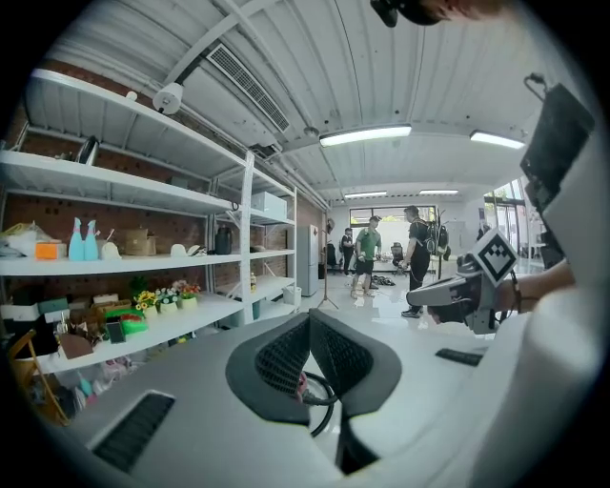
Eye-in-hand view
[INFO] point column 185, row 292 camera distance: 86 cm.
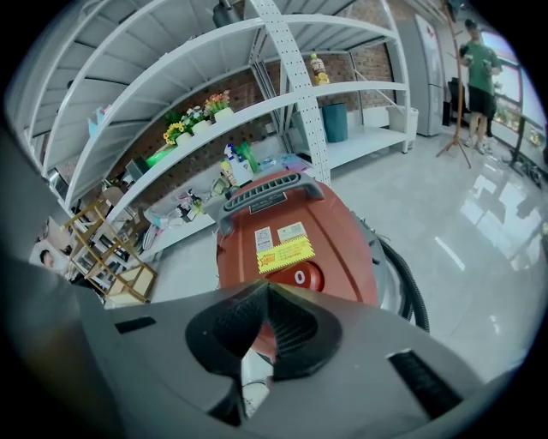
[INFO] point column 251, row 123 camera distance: 100 cm.
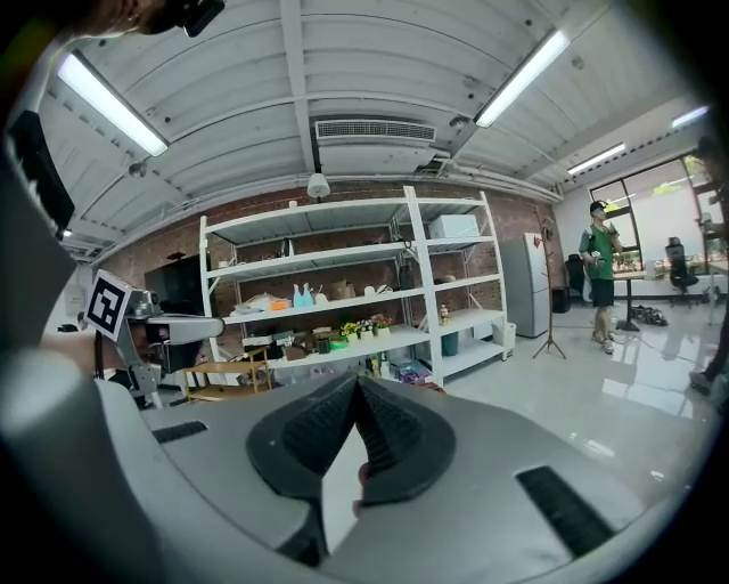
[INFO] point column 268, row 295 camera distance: 164 cm.
